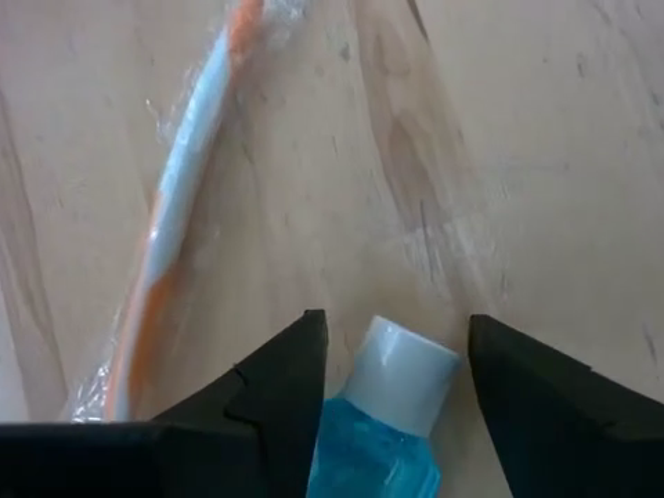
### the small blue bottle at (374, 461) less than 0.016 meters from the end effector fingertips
Nope.

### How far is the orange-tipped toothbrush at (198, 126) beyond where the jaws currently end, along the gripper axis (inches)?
1 inch or so.

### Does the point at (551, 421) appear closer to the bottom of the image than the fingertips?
Yep.

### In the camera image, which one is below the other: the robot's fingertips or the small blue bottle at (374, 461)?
In the camera image, the small blue bottle at (374, 461) is below the robot's fingertips.

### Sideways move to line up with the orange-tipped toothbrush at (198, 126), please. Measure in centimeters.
It comes to 5 centimeters to the left.

